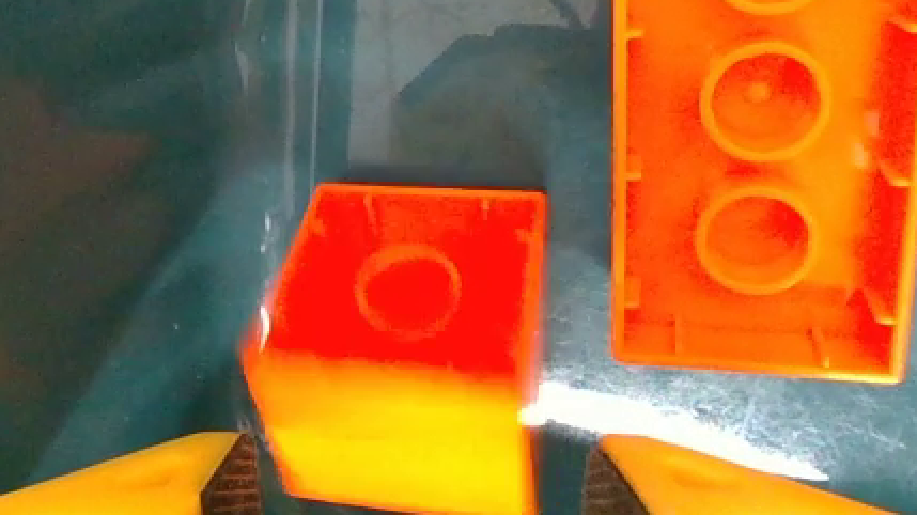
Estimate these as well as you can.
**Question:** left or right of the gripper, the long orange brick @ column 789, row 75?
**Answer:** right

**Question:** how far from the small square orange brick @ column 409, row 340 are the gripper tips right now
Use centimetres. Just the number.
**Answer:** 1.5

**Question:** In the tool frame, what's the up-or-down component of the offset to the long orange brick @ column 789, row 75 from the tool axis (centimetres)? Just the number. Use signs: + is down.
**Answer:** -4.1

